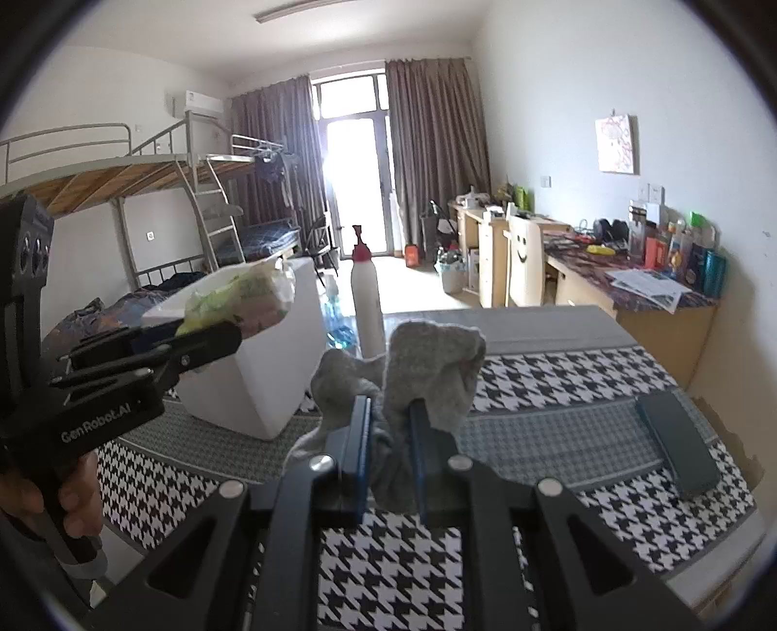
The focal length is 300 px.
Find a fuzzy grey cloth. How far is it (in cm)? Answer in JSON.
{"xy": [432, 362], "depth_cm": 12.0}
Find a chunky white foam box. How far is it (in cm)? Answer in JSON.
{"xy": [252, 390], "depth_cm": 26.6}
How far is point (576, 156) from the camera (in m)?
1.296
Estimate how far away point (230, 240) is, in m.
3.154
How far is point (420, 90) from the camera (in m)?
2.743
